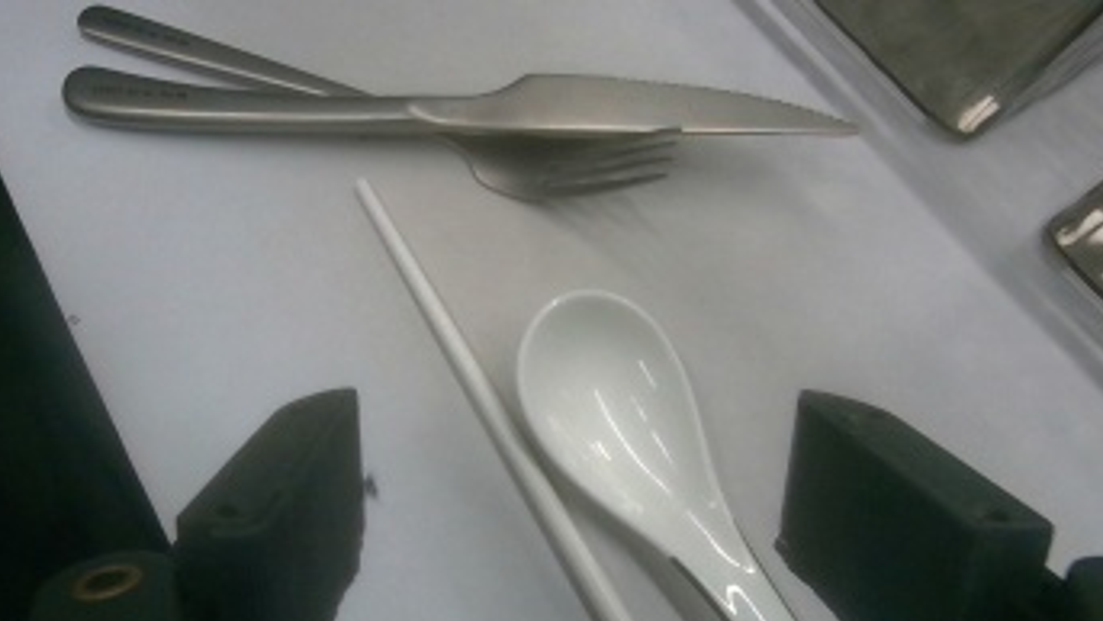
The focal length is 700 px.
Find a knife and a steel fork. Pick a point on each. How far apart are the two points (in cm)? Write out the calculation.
Knife: pixel (551, 104), depth: about 20.2 cm
Steel fork: pixel (528, 168), depth: about 20.9 cm
Offset across the image: about 1.8 cm
Depth offset = 20.9 - 20.2 = 0.7 cm
Straight-line distance = sqrt(offset across the image^2 + depth offset^2) = sqrt(1.8^2 + 0.7^2) = 1.9 cm
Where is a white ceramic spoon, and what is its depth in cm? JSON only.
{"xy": [609, 403], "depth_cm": 17.4}
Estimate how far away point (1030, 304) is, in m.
0.209
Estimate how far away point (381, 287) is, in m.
0.195
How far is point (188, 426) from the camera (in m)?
0.177
